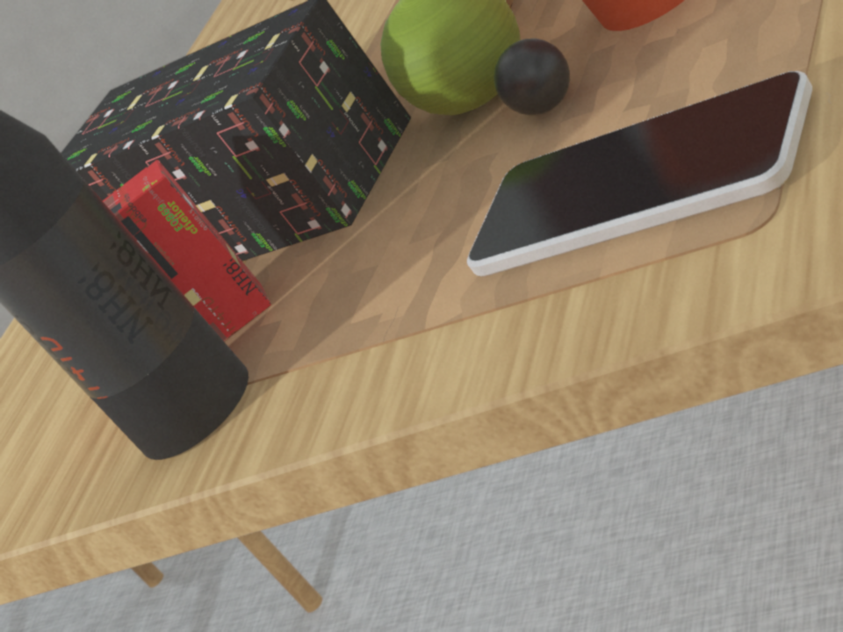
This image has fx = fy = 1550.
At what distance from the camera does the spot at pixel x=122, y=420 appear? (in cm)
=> 66.8 cm
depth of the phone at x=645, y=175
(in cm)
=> 60.3 cm
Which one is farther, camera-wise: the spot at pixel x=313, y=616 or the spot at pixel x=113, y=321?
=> The spot at pixel x=313, y=616
